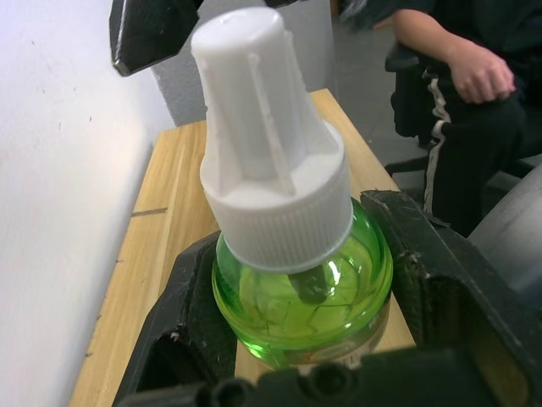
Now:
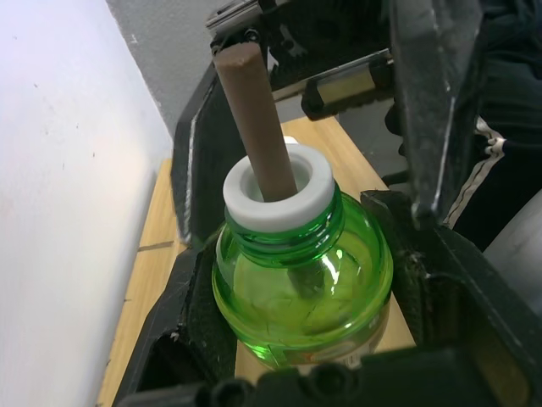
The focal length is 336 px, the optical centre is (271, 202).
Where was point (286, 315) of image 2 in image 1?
moved
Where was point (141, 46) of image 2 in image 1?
hidden
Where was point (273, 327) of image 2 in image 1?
moved
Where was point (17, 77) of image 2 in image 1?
[14, 30]
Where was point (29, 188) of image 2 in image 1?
[24, 144]
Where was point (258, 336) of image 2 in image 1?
moved
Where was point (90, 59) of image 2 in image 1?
[90, 22]
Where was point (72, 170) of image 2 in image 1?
[68, 131]
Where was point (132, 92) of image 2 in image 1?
hidden
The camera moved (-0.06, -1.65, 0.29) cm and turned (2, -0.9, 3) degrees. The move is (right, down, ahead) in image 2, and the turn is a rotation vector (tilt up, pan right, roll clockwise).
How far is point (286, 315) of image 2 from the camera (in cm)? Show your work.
Same point in image 1: it moved, so can't triangulate
Estimated depth ≈ 7.1 cm
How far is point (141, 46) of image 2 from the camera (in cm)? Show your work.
Same point in image 1: hidden, so can't triangulate
Estimated depth ≈ 62.7 cm
